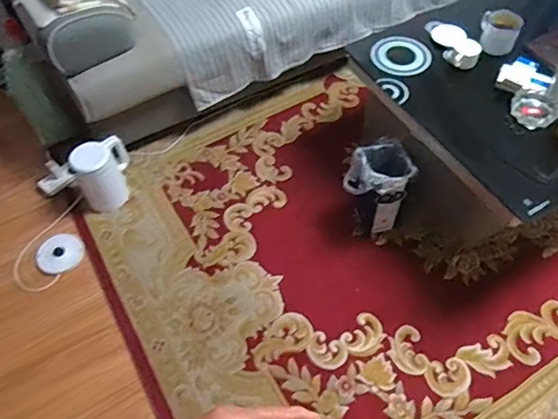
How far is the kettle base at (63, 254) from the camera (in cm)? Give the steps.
Edges: (35, 254), (84, 254)
Physical span: about 16.6 cm
Span in pixels = 84 - 35 = 49 px
Focal length: about 490 px
Depth = focal length * physical span / span in pixels = 490 * 16.6 / 49 = 166.0 cm
